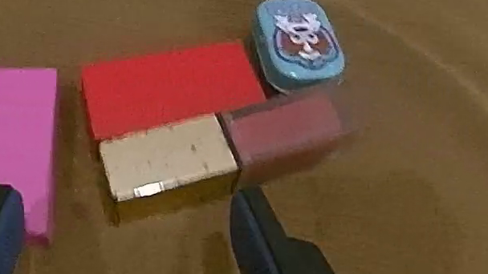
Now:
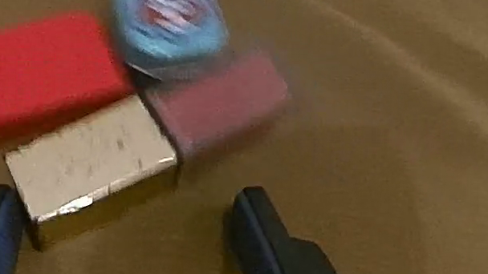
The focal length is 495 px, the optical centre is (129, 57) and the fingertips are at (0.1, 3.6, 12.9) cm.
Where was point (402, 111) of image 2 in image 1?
[467, 145]
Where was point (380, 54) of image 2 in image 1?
[457, 96]
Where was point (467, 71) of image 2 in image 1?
out of view
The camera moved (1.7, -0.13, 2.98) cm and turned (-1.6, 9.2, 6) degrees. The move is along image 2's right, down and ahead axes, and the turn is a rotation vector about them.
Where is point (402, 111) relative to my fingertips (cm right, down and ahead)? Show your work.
Match in image 1: (467, 145)
Lens distortion: too large to triangulate
Estimated depth: about 12.8 cm
Right of the camera: about 8.0 cm
Down from the camera: about 1.6 cm
Offset = (right, down, depth) - fingertips = (8.0, 1.6, 12.8) - (0.1, 3.6, 12.9) = (7.9, -2.0, -0.1) cm
Between the fingers? no
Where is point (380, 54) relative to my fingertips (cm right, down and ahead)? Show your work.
Match in image 1: (457, 96)
Lens distortion: too large to triangulate
Estimated depth: about 14.2 cm
Right of the camera: about 7.9 cm
Down from the camera: about -0.1 cm
Offset = (right, down, depth) - fingertips = (7.9, -0.1, 14.2) - (0.1, 3.6, 12.9) = (7.8, -3.7, 1.3) cm
Between the fingers? no
